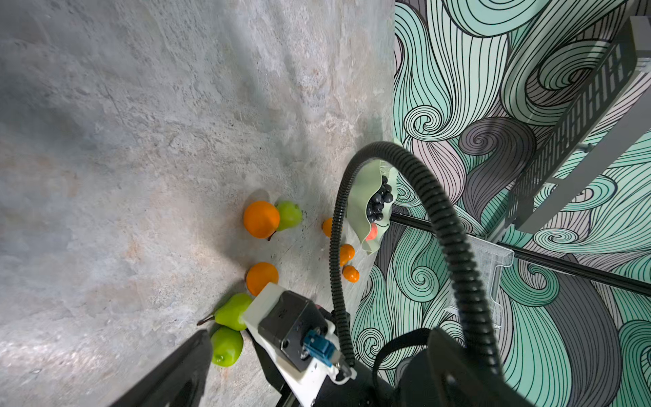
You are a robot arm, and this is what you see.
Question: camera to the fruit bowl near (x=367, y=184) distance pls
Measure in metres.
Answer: Somewhere near 0.398 metres.

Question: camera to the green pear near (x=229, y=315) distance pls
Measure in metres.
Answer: Somewhere near 0.204 metres.

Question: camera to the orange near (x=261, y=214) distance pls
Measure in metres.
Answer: Somewhere near 0.201 metres.

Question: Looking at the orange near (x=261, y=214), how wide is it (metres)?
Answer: 0.030 metres wide.

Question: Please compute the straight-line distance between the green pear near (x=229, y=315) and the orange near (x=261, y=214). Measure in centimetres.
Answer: Straight line: 9.0 centimetres.

